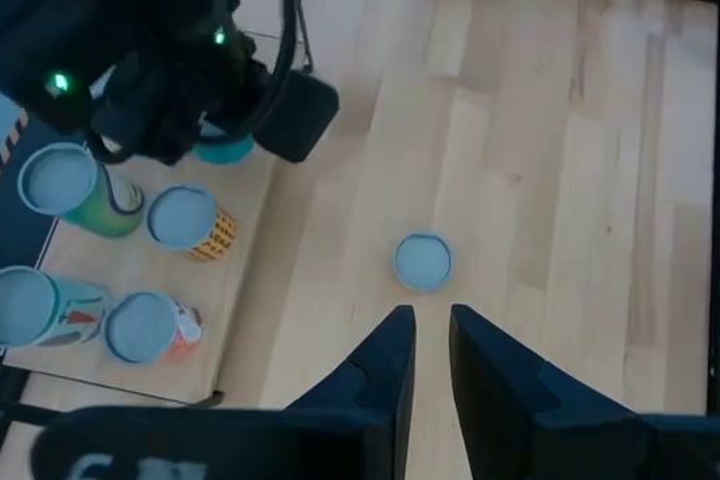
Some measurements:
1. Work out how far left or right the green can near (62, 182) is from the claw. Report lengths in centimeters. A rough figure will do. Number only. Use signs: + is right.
-29
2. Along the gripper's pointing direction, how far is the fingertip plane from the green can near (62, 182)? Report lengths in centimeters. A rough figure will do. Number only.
27
